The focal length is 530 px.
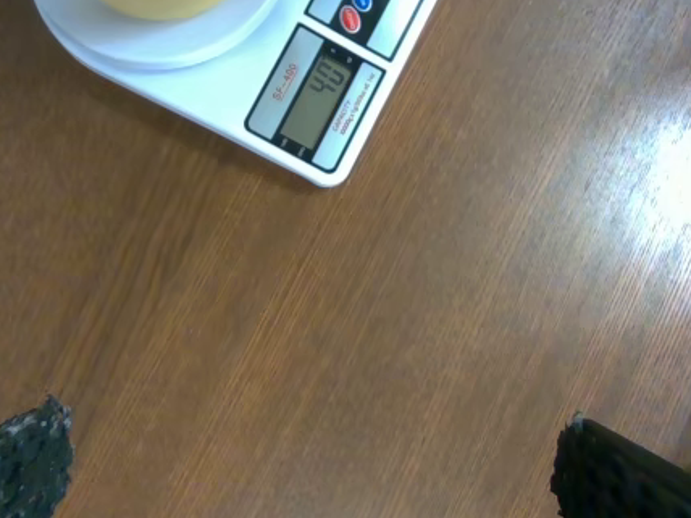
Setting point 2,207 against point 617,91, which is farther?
point 617,91

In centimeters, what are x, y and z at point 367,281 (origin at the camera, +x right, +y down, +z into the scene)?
(1.2, 1.3, 29.8)

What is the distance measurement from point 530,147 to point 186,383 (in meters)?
0.239

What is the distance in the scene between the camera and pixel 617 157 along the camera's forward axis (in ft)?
1.037

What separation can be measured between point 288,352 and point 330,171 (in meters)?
0.102

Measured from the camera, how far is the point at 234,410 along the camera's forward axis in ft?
0.936

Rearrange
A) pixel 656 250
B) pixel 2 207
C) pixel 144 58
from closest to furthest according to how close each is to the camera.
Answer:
pixel 144 58, pixel 2 207, pixel 656 250

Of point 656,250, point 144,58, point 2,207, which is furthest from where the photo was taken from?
point 656,250

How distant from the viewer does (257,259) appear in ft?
0.967

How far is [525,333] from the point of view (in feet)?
0.988

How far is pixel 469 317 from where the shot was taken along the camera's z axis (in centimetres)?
30.0

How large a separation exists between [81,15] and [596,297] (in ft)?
1.053

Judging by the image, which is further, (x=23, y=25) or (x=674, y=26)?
(x=674, y=26)

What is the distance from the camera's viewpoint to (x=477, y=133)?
1.022ft

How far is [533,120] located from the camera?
0.315m

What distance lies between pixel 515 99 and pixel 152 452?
290 millimetres

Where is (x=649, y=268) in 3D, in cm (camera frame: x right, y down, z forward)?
(17.6, 0.6, 31.0)

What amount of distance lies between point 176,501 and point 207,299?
0.360 feet

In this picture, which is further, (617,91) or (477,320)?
(617,91)

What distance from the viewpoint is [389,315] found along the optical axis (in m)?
0.297

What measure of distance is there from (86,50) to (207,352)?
17.6 centimetres

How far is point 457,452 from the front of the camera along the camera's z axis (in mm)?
291

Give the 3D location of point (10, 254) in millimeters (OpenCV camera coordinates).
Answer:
(-189, -3, 286)
